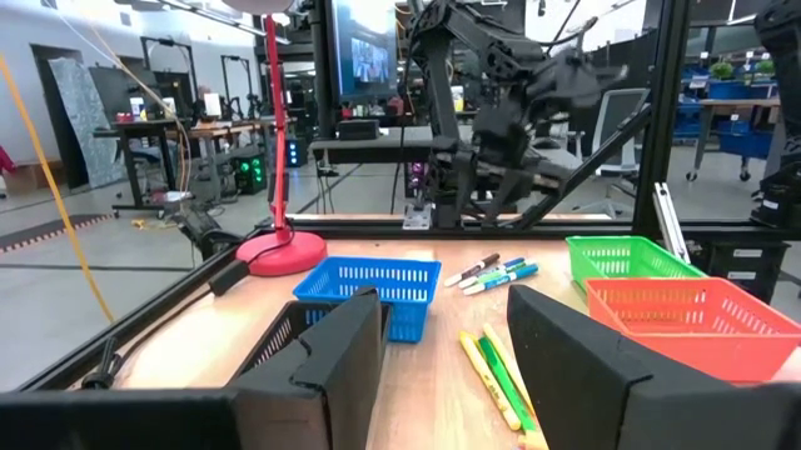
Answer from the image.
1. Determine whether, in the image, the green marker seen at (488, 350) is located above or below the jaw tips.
Below.
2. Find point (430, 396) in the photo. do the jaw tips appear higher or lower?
Higher.
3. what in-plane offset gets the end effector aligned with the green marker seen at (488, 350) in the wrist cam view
7.6 cm right; 20.2 cm down.
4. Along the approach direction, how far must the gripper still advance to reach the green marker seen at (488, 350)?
Around 25.0 cm.
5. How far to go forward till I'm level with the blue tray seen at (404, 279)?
Around 37.3 cm.
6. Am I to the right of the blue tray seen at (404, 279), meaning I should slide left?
Yes.
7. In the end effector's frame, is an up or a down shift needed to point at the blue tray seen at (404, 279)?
Down.
